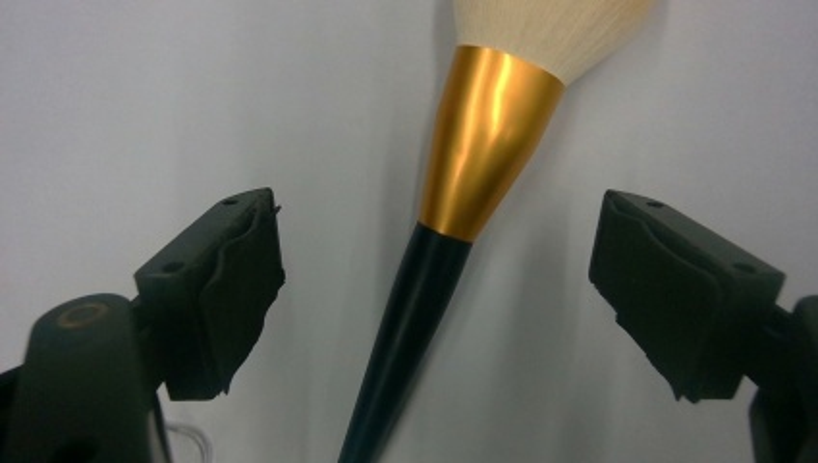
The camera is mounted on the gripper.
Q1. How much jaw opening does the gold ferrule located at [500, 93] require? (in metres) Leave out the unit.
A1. 0.025

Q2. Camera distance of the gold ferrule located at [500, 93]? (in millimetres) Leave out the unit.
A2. 100

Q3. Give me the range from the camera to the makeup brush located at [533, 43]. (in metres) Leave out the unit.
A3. 0.096

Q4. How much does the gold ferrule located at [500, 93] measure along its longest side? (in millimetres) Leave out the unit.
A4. 46

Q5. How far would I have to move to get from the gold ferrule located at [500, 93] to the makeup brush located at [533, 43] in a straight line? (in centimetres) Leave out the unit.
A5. 1.3

